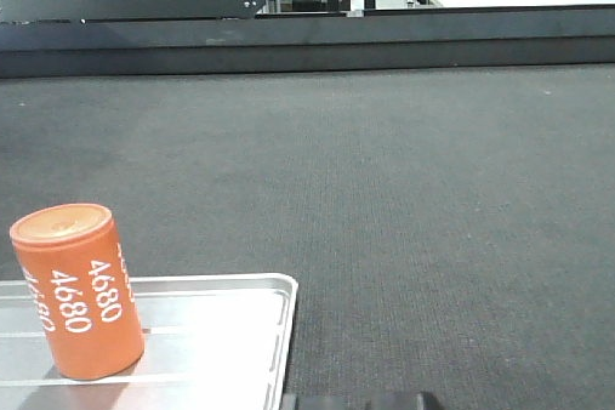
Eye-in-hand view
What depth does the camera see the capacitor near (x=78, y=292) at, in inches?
Roughly 11.3 in.

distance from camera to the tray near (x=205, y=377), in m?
It's about 0.312 m away.

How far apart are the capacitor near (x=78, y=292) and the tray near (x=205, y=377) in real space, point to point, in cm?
7.5 cm

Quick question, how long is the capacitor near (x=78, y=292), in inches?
3.5 in.

